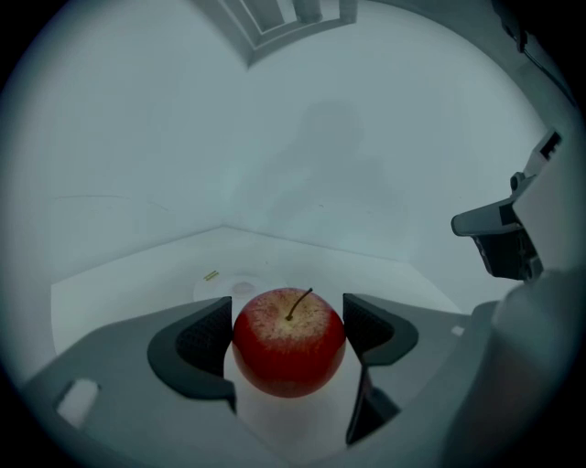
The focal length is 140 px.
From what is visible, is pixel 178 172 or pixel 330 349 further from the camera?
pixel 178 172

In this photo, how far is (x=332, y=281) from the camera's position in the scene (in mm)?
303

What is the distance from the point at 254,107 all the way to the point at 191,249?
1.989 ft

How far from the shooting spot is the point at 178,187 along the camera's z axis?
345mm

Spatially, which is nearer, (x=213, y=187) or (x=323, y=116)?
(x=323, y=116)

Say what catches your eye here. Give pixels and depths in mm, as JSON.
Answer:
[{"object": "small white round plate", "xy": [220, 285], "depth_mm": 221}, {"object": "red apple", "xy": [289, 342], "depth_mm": 72}]

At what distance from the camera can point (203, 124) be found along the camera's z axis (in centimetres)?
35.6

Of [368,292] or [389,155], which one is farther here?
[389,155]

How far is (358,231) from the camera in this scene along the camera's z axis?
490mm

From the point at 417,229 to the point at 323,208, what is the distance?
1.282ft

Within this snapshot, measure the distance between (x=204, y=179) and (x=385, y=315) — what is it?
59.2 centimetres

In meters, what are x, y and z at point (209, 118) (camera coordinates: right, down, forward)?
(-0.299, -0.410, 0.366)

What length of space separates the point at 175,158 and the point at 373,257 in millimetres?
747

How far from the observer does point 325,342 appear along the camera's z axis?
7.5 cm

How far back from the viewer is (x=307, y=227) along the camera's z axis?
1.720 feet

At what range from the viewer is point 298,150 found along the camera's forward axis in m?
0.47

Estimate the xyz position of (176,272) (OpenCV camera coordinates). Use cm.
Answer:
(-23.7, 8.3, 22.7)

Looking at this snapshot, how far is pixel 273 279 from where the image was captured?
27.4 centimetres
